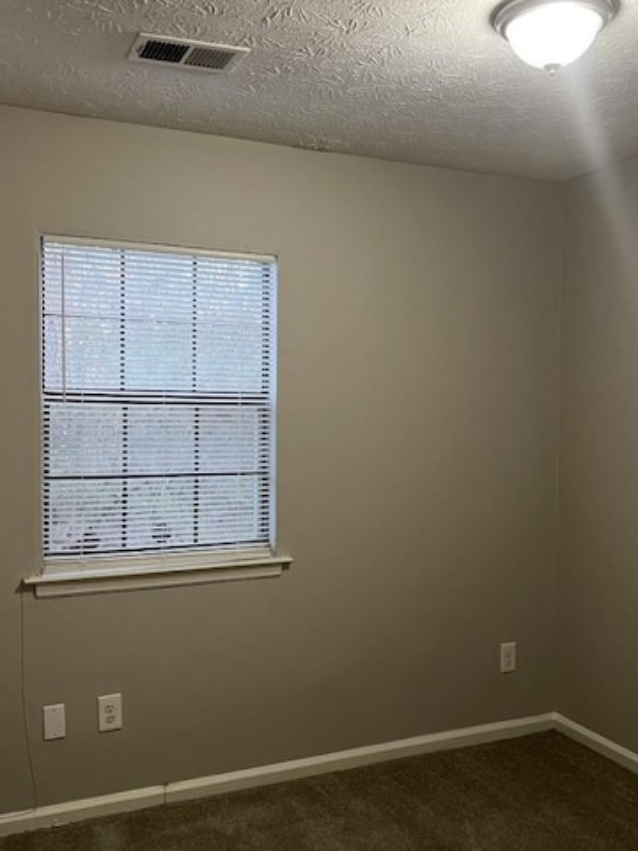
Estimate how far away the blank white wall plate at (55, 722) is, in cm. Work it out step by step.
Endpoints: (54, 704), (54, 740)
Physical size ≈ 12.7 cm
Apparent size = 740 - 704 = 36 px
Focal length ≈ 830 px
Distance = focal length × physical size / apparent size = 830 × 12.7 / 36 = 292.8 cm
